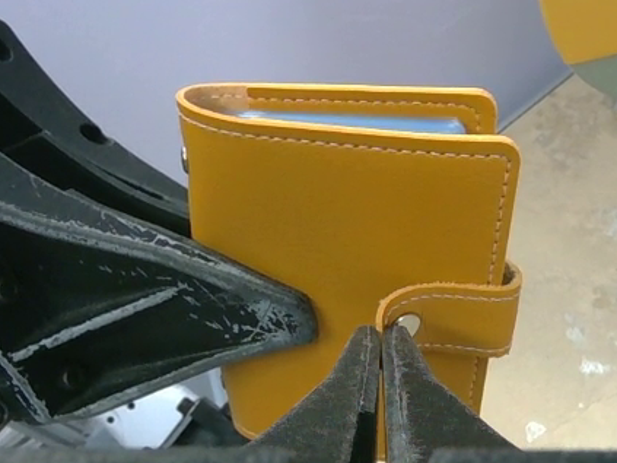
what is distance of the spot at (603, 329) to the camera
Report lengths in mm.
Somewhere near 496 mm.

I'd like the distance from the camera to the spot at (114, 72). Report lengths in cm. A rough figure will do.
Around 66 cm.

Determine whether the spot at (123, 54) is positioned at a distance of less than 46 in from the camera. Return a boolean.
True

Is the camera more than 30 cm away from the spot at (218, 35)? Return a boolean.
True

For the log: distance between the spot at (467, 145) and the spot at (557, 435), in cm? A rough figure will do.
My estimate is 41 cm.

